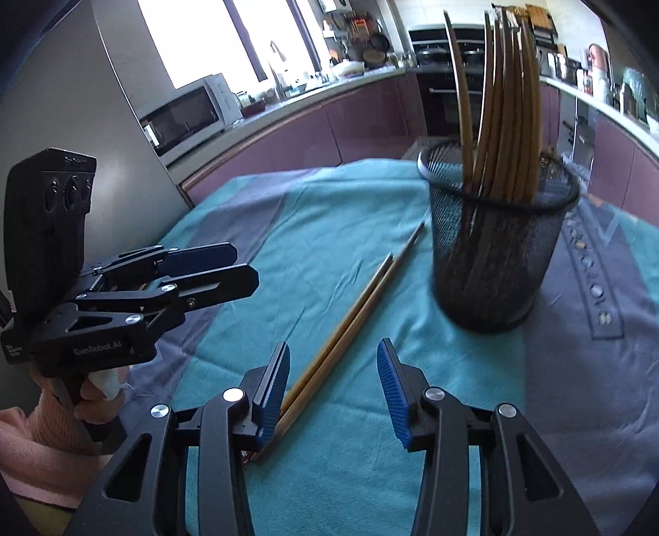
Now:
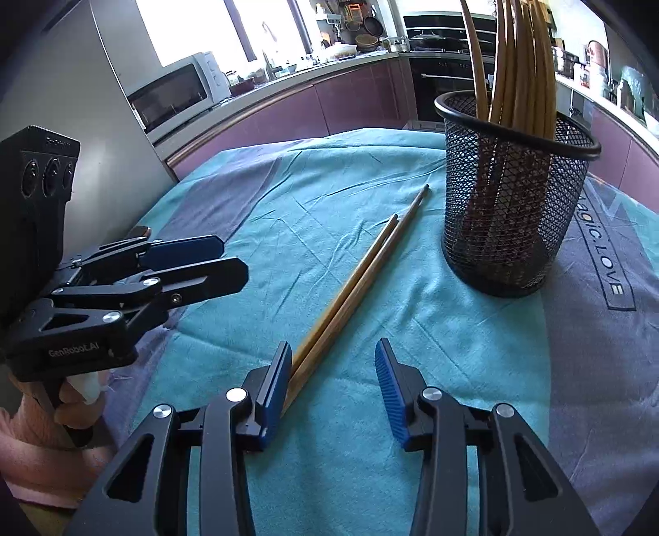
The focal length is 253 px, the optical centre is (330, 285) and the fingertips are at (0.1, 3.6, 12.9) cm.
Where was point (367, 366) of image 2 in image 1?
[358, 392]
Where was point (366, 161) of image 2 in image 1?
[367, 196]
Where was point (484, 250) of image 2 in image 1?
[466, 291]
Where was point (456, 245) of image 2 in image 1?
[441, 287]
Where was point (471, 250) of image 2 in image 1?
[455, 291]
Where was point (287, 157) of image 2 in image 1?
[294, 192]
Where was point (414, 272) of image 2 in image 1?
[404, 310]
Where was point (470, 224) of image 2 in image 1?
[453, 269]
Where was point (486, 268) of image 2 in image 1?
[468, 307]
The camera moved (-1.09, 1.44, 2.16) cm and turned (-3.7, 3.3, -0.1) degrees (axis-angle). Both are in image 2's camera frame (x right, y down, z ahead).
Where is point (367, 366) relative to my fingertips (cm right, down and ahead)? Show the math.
Same point in image 1: (358, 392)
Lens distortion: small
Corrected for the turn = (358, 392) rotated by (3.7, -3.3, 0.1) degrees = (343, 373)
Shift in x = 343 - 367 = -24 px
Pixels from centre = 343 - 330 = 13 px
Depth = (focal length * move right - pixels from centre * move ahead) / shift = (253 * (-1.09) - 13 * 2.16) / (-24) = (-275.77 - 28.08) / (-24) = -303.85 / (-24) = 12.7 cm
Right of the camera = (x - centre x) * depth / focal length = (367 - 330) * 12.7 / 253 = 1.9 cm
Down from the camera = (y - centre y) * depth / focal length = (366 - 285) * 12.7 / 253 = 4.1 cm
Offset = (right, down, depth) - fingertips = (1.9, 4.1, 12.7) - (0.1, 3.6, 12.9) = (1.8, 0.5, -0.2) cm
Would the fingertips close on that exact spot? yes
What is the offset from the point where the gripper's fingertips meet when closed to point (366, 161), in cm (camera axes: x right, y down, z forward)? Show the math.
Same point in image 1: (367, 196)
Lens distortion: too large to triangulate
Estimated depth: about 23.7 cm
Right of the camera: about 3.7 cm
Down from the camera: about -12.8 cm
Offset = (right, down, depth) - fingertips = (3.7, -12.8, 23.7) - (0.1, 3.6, 12.9) = (3.6, -16.4, 10.8) cm
Would the fingertips close on that exact spot? no
